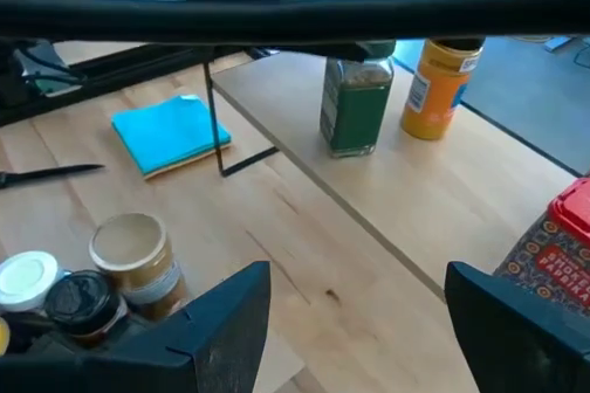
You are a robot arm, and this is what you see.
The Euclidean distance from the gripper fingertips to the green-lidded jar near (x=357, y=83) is 208 mm.
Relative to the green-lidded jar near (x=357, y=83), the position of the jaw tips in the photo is lower.
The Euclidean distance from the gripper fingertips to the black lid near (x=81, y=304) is 254 mm.
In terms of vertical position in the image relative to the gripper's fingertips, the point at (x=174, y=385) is further down.
